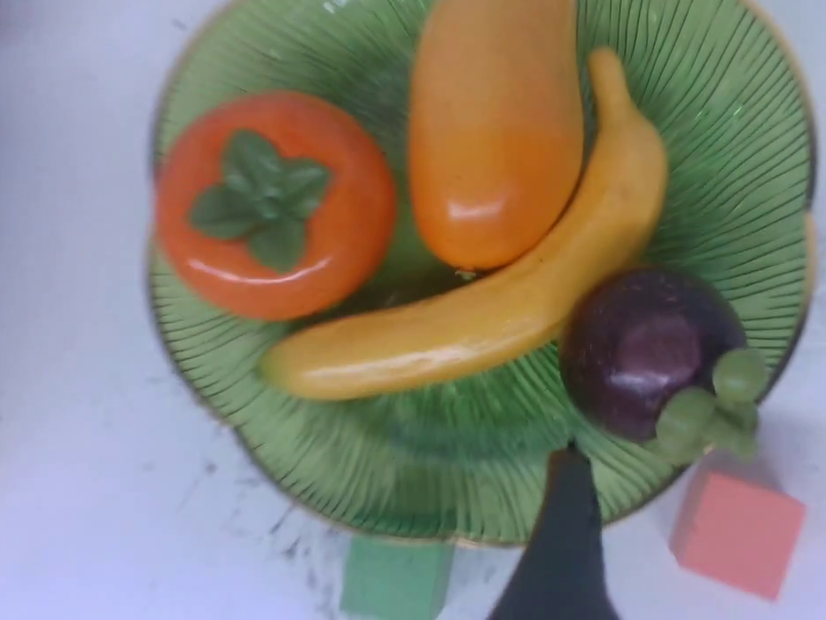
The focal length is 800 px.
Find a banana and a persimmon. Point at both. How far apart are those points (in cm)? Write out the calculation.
Banana: at (438, 339), depth ~ 29.8 cm
Persimmon: at (276, 191), depth ~ 29.1 cm
Gap across the image ~ 7.9 cm
Depth gap = 29.8 - 29.1 = 0.7 cm
Total distance = sqrt(gap across the image**2 + depth gap**2) = sqrt(7.9**2 + 0.7**2) = 7.9 cm
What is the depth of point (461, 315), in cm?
29.8
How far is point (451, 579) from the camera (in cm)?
33.7
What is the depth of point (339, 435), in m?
0.333
